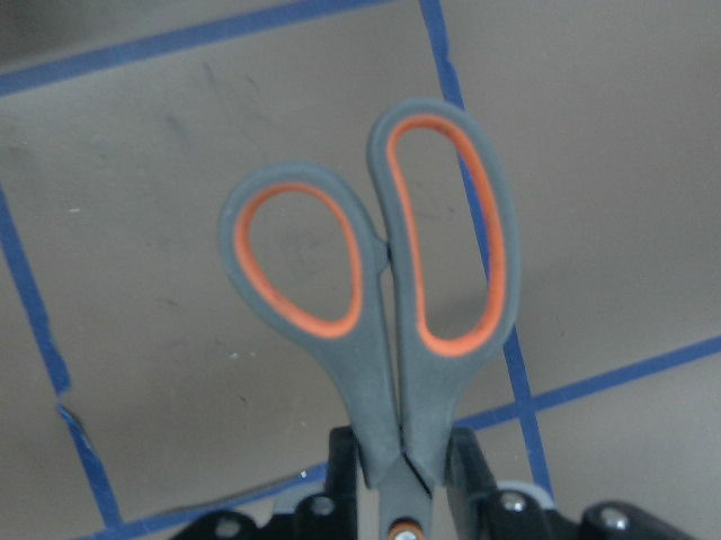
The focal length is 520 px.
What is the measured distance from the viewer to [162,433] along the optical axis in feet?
0.925

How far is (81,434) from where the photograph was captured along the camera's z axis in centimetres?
27.7

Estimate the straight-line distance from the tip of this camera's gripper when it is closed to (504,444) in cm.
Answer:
16.6

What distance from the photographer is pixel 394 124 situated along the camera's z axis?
261 millimetres

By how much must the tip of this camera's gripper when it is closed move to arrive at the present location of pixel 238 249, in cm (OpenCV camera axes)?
(-7.1, -6.9, 8.8)

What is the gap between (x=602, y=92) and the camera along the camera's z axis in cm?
28.6

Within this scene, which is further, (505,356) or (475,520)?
(505,356)

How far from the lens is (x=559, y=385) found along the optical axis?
0.996ft

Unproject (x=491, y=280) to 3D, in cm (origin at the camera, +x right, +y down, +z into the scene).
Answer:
(6.9, 0.4, 27.7)

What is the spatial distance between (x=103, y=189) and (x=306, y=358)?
5.36 inches

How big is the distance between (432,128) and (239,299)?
0.134 metres

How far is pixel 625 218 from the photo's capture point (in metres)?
0.296

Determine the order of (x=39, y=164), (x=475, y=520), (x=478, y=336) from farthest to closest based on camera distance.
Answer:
(x=39, y=164) > (x=478, y=336) > (x=475, y=520)

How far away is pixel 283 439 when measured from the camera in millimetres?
290

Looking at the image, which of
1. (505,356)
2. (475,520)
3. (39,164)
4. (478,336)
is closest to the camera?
(475,520)

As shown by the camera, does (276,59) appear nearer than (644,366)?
Yes

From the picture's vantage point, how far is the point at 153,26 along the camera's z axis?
0.258m

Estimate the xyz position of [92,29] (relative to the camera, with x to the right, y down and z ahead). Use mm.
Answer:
(-131, -119, 255)

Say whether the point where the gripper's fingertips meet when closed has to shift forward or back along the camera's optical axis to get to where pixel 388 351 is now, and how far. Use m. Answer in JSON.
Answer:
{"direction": "back", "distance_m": 0.023}

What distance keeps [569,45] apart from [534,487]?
25.2cm

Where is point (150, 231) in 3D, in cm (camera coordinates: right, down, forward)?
(-10.9, -2.1, 26.9)

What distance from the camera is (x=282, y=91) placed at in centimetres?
26.8

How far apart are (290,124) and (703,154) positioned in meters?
0.233

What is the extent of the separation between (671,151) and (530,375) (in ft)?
0.492

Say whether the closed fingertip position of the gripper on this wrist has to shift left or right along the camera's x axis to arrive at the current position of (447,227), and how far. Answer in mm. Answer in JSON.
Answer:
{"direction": "right", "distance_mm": 35}

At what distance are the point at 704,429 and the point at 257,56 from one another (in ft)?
1.105

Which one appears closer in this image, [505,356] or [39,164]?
[39,164]
